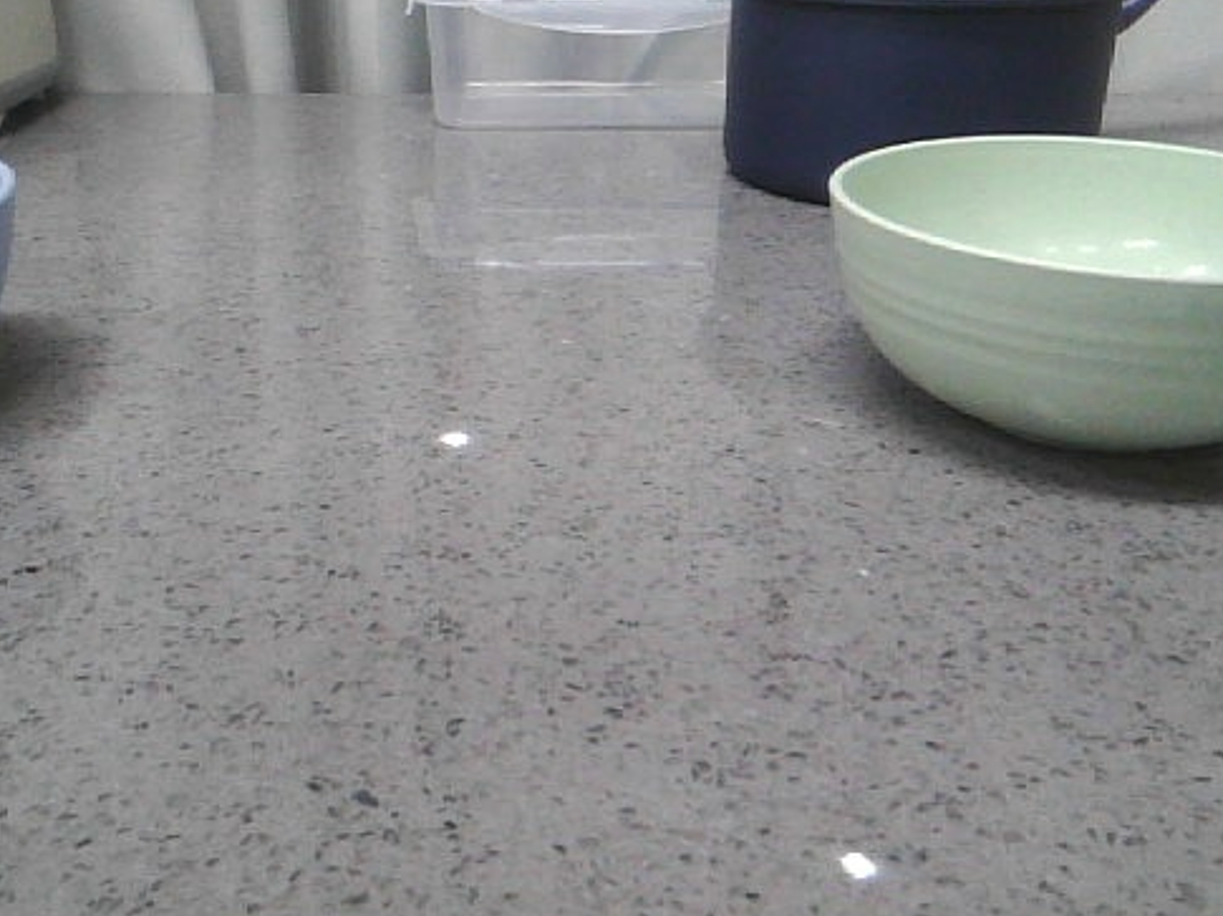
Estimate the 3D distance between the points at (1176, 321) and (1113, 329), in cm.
1.2
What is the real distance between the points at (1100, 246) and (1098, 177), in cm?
2.0
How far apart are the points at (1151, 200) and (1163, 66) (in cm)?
49.4
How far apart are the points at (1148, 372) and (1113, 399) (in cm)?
1.0
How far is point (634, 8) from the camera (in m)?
0.617
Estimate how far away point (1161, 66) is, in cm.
77.7
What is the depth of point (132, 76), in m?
0.745
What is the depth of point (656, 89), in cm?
78.0
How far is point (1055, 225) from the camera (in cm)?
37.2
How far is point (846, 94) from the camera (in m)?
0.487
